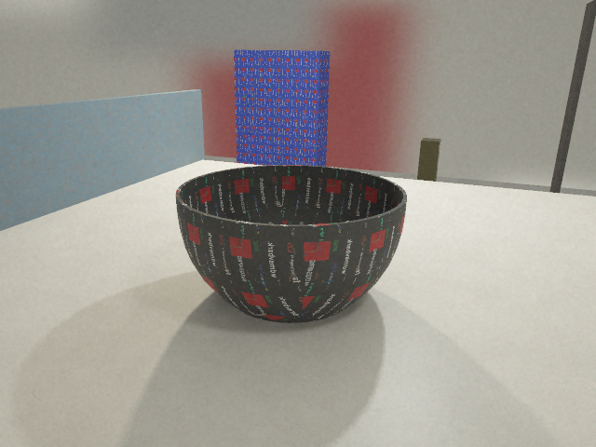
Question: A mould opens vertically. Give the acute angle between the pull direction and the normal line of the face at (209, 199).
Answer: 85°

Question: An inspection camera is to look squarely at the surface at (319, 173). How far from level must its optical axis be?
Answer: 1°

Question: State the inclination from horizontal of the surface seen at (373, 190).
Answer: 87°

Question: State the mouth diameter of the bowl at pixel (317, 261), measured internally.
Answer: 0.251 meters

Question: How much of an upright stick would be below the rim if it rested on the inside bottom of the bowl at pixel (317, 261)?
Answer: 0.126 meters

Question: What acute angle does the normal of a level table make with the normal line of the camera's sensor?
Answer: 71°

